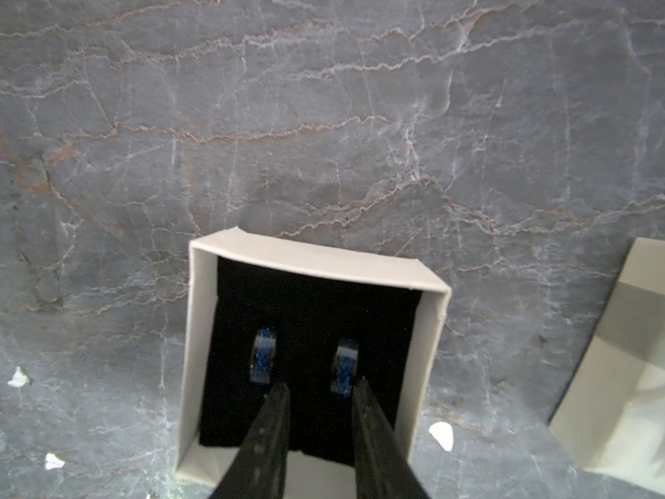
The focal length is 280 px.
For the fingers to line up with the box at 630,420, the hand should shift 9.8 centimeters to the right.
